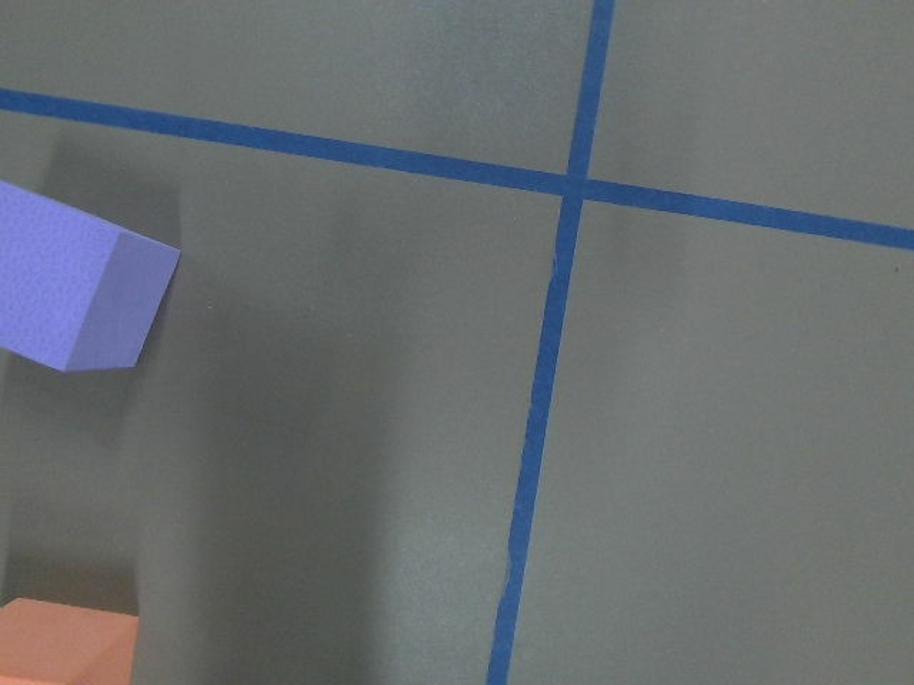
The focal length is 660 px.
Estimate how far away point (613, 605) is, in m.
0.328
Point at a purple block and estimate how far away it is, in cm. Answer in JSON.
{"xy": [73, 300], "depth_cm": 26.1}
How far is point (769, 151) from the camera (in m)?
0.326
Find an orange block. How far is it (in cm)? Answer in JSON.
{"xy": [64, 645], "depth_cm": 28.8}
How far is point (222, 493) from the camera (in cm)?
32.3
